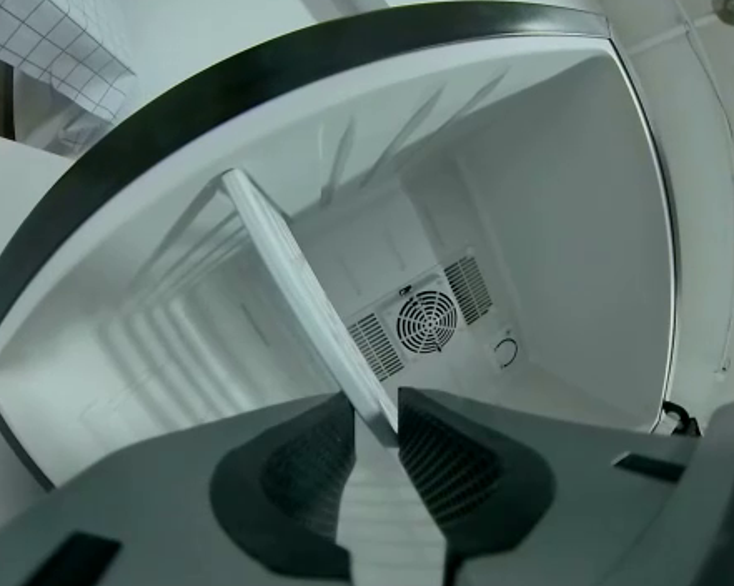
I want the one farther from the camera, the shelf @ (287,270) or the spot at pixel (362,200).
The spot at pixel (362,200).

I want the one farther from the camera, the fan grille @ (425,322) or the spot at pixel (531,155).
The fan grille @ (425,322).

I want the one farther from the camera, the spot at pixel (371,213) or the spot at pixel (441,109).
The spot at pixel (371,213).

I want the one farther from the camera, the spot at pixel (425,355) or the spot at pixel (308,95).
The spot at pixel (425,355).

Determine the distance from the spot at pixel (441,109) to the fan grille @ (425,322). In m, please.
0.248 m.

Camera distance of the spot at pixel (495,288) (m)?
0.326 m.

